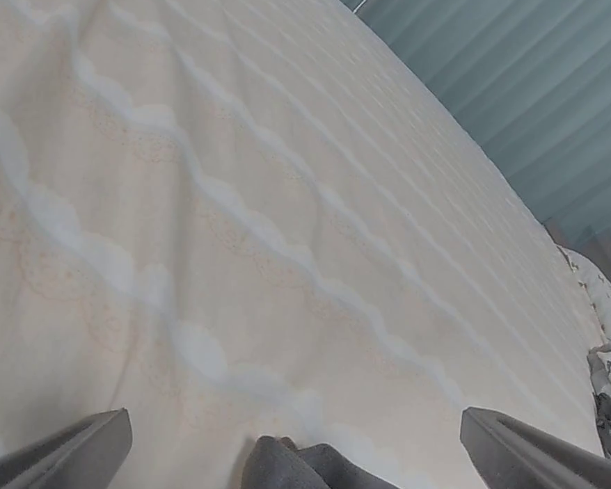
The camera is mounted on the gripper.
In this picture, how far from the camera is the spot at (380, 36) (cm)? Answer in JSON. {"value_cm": 131.4}
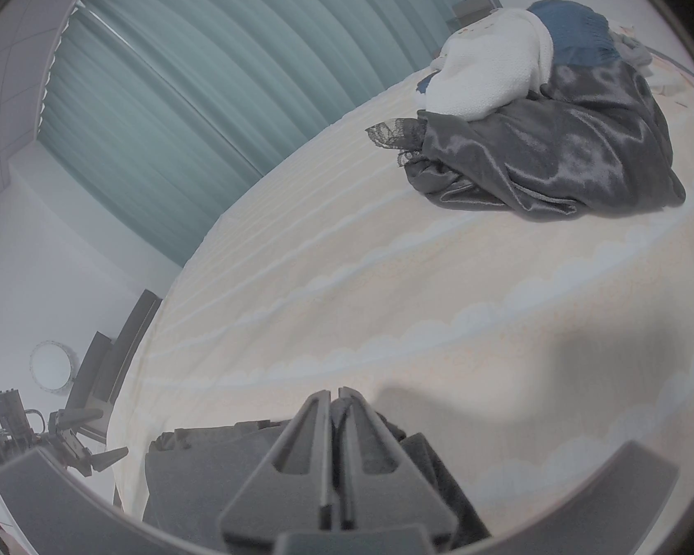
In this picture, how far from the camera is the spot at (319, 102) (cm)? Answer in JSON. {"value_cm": 105.8}
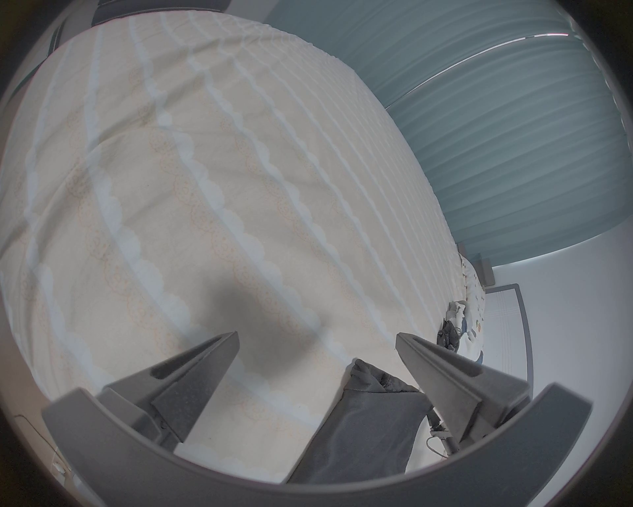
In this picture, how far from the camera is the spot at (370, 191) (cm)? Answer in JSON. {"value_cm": 30.9}
